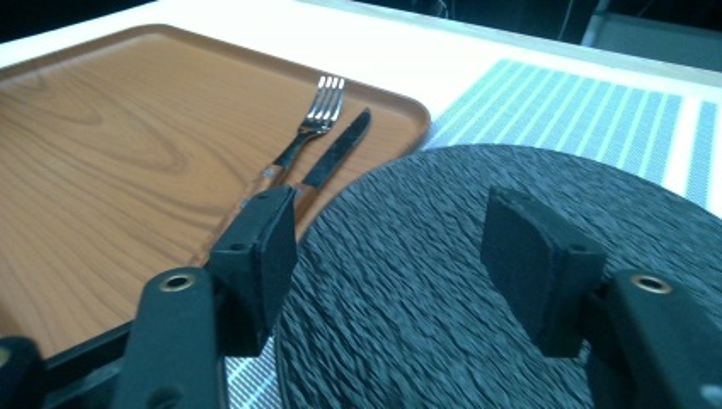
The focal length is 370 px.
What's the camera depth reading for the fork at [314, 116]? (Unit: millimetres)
283

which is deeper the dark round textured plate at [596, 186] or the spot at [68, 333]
dark round textured plate at [596, 186]

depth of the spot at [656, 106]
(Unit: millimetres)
291

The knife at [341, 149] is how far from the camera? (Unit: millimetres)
250

